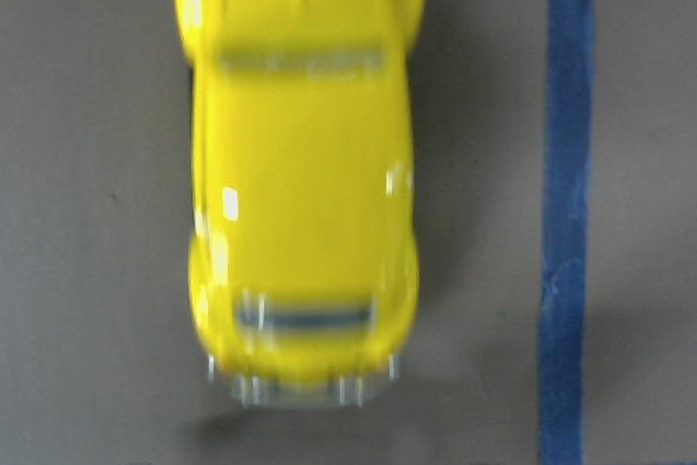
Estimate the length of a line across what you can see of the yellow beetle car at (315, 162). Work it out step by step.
Actual span ≈ 4.2 cm
Endpoints: (193, 162), (412, 162)
Apparent span = 412 - 193 = 219 px
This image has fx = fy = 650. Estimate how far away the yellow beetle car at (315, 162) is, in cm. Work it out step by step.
Distance from the camera = focal length * actual span / apparent span = 650 * 4.2 / 219 = 12.5 cm
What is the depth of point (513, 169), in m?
0.15
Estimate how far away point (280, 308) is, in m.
0.12
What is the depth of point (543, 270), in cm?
15.4
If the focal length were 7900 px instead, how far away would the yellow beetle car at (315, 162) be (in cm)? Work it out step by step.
Distance from the camera = focal length * actual span / apparent span = 7900 * 4.2 / 219 = 151.5 cm
